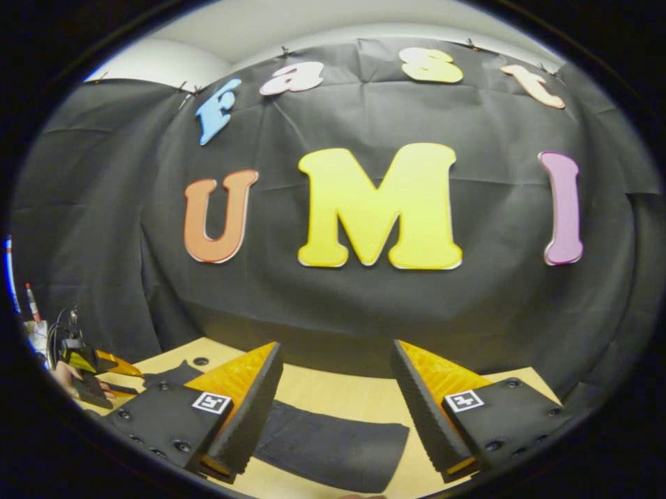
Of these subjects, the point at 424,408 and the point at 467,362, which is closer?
the point at 424,408

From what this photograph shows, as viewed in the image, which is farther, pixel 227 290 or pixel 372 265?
pixel 227 290

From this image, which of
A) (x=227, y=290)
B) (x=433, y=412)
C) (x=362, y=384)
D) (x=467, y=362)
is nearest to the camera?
(x=433, y=412)

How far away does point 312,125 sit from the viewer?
51.0 cm

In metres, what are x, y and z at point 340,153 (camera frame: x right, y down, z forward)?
(0.018, -0.255, 0.479)

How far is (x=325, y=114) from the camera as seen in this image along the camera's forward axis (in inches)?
19.67

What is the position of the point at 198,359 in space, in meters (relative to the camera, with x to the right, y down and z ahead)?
(-0.441, 0.403, 0.550)

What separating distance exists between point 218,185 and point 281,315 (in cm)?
46.2

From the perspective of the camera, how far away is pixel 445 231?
0.41 metres

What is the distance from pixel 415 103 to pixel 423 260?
459 millimetres

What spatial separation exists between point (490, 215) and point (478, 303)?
0.21 metres

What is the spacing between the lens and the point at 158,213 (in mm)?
612

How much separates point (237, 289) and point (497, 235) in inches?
25.82

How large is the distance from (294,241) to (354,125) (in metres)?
0.36

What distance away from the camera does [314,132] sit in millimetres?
508

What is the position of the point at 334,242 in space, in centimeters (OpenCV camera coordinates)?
(0.4, -1.8, 47.8)

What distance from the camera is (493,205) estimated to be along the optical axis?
1.227 ft

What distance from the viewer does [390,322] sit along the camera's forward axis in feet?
1.45

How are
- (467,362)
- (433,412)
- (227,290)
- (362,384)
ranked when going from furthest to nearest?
(227,290), (362,384), (467,362), (433,412)

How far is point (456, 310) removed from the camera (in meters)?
0.40

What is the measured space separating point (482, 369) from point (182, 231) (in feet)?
3.26

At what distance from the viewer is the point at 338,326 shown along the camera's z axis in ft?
1.58

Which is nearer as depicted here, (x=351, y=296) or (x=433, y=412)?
(x=433, y=412)
